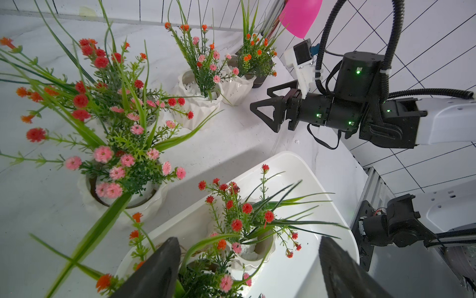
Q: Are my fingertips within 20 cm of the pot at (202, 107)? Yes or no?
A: No.
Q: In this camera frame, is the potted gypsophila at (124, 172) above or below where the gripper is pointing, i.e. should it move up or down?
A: Up.
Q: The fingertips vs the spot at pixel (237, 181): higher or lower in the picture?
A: Lower.
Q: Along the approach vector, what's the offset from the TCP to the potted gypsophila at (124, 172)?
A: 4.6 cm.
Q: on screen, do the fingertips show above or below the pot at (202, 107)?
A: Below.
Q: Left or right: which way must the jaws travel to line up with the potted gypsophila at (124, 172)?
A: Left.
